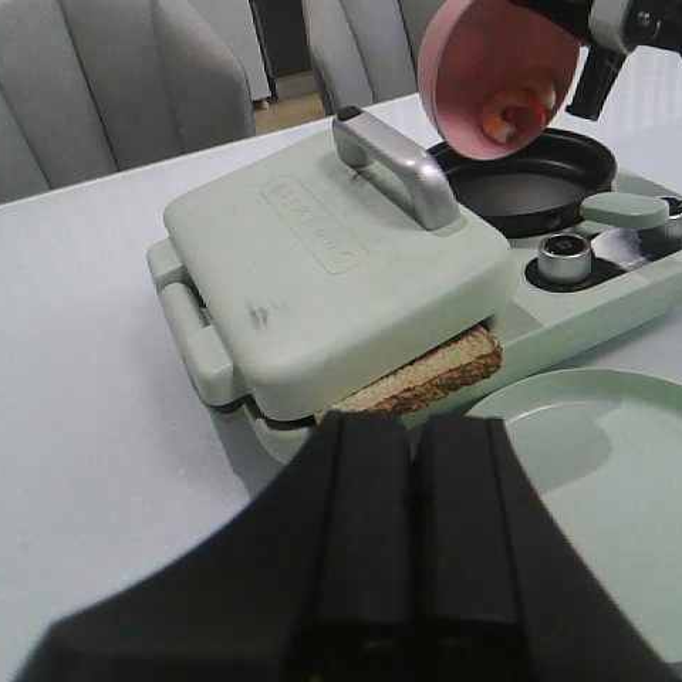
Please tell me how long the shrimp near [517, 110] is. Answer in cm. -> 6.1 cm
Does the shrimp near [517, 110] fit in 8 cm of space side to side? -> Yes
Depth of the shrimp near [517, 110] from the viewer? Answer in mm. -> 541 mm
